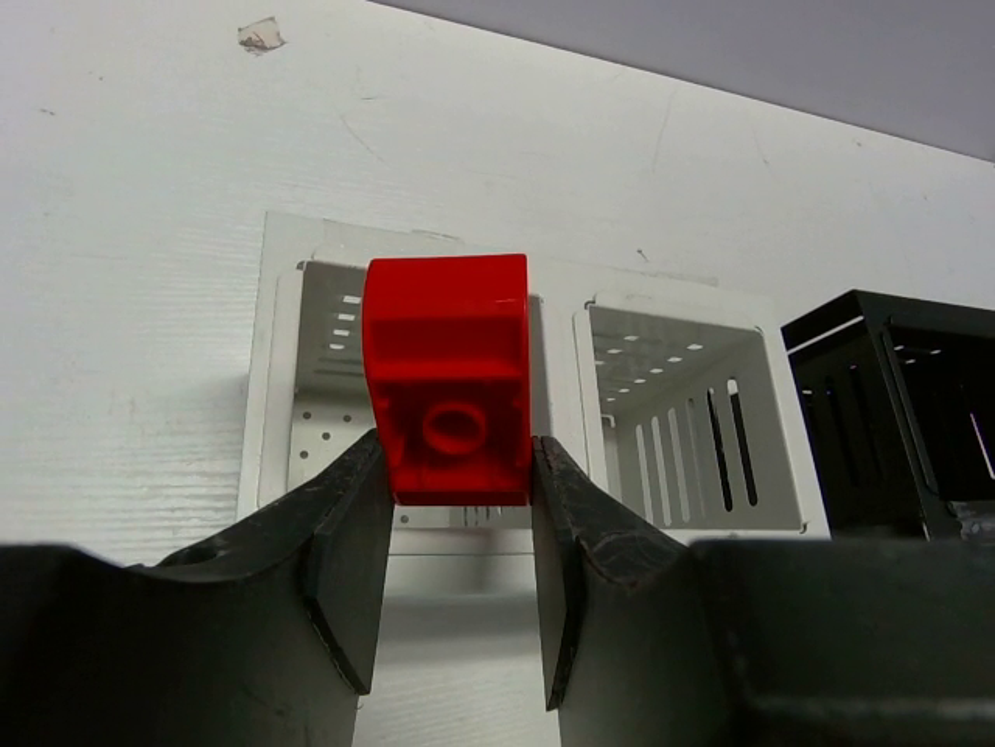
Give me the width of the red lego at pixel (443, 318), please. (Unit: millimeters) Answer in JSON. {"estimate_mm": 32}
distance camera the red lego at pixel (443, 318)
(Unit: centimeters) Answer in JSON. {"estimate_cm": 11.5}
